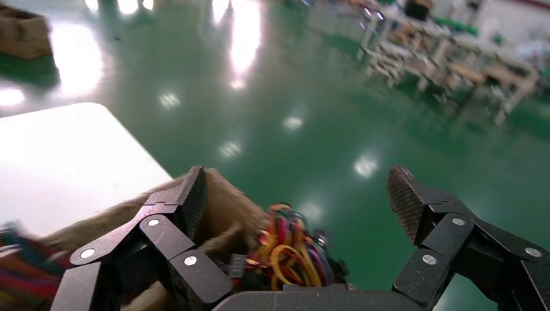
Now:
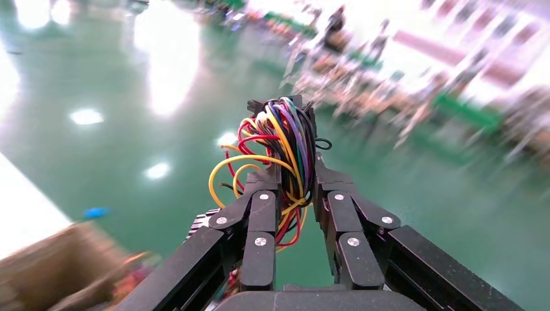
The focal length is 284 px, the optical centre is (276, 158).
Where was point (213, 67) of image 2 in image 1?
[284, 43]
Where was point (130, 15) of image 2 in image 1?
[206, 1]
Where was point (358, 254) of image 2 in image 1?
on the gripper
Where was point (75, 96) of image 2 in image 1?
[163, 76]
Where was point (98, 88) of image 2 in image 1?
[182, 67]
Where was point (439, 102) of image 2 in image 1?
out of view
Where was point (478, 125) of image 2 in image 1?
out of view
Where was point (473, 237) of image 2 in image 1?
out of view
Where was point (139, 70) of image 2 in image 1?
[216, 50]
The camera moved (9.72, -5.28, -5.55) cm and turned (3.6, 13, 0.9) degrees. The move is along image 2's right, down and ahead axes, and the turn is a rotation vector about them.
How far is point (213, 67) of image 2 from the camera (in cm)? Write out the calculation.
Match in image 1: (284, 43)
Lens distortion: small
With the camera's turn undone = (284, 43) rotated by (-3.6, -13, -0.9) degrees = (218, 62)
Shift in x = 218 − 213 = 5 px, too small to triangulate
Depth by eye ≈ 391.2 cm
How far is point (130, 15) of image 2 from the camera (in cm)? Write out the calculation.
Match in image 1: (206, 1)
Lens distortion: small
With the camera's turn undone = (206, 1) rotated by (-3.6, -13, -0.9) degrees = (133, 13)
Shift in x = 133 − 130 = 3 px, too small to triangulate
Depth by eye ≈ 445.5 cm
